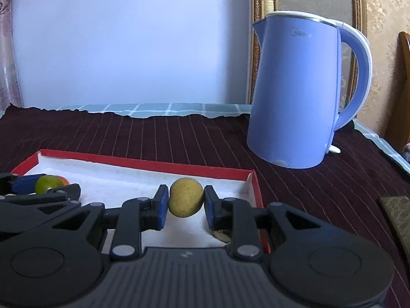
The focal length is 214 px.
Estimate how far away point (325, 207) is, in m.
0.215
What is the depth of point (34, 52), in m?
0.835
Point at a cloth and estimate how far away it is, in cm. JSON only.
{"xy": [165, 133], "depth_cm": 41.0}
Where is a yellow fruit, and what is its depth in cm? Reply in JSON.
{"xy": [186, 197], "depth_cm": 12.9}
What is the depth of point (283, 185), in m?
0.266
